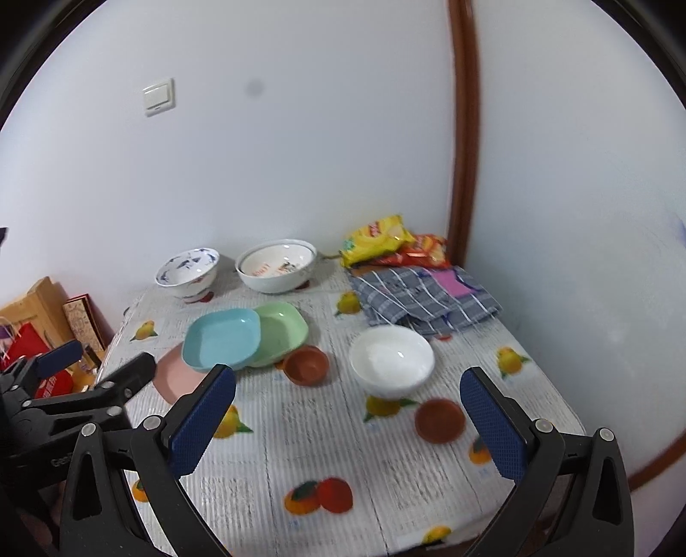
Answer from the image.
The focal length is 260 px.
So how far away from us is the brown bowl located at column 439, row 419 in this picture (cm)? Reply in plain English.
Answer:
About 31.4 centimeters from the camera.
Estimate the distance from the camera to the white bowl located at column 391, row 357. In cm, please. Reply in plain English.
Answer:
Looks like 41.3 centimeters.
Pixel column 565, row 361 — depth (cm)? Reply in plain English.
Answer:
Its depth is about 42.0 centimeters.
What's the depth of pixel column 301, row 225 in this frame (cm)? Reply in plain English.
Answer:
Looks like 69.0 centimeters.
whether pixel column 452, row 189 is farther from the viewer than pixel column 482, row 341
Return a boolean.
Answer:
true
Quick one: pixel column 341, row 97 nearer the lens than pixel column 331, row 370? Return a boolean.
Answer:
false
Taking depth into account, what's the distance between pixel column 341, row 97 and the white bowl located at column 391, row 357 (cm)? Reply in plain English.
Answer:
That's roughly 60.3 centimeters.
